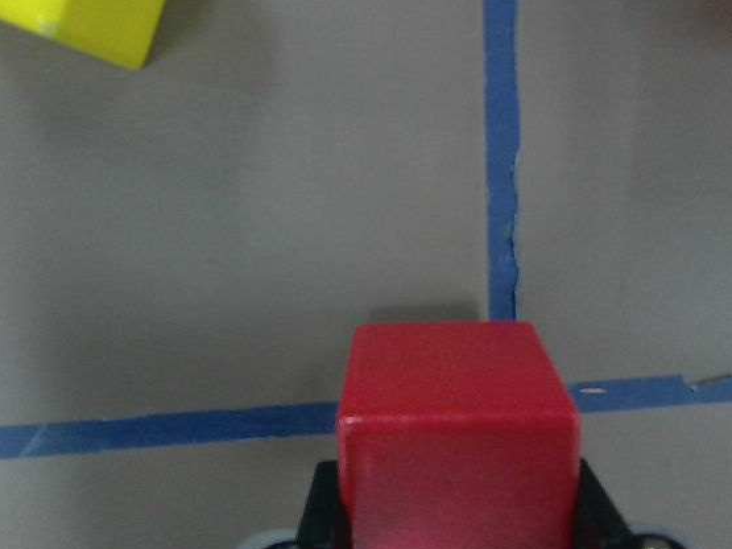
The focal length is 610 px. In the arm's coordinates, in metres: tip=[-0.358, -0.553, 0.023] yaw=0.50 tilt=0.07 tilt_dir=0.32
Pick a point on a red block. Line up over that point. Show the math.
Red block: at (458, 426)
Where the gripper would land: (449, 493)
Error right in the picture ≈ -0.002 m
Error up in the picture ≈ 0.031 m
Picture right, in the arm's axes = (cos(yaw), sin(yaw)) = (cos(0.50), sin(0.50)) = (0.878, 0.479)
Picture up, in the arm's axes = (-sin(yaw), cos(yaw)) = (-0.479, 0.878)
Move = error right × picture right + error up × picture up = -0.002 × (0.878, 0.479) + 0.031 × (-0.479, 0.878) = (-0.017, 0.026) m
Target = tip + move = (-0.358, -0.553) + (-0.017, 0.026) = (-0.375, -0.527) m
Distance to move = √((-0.017)² + 0.026²) = 0.031 m
Lined up to begin with (within 0.02 m)? 0.031 ≥ 0.02, so no
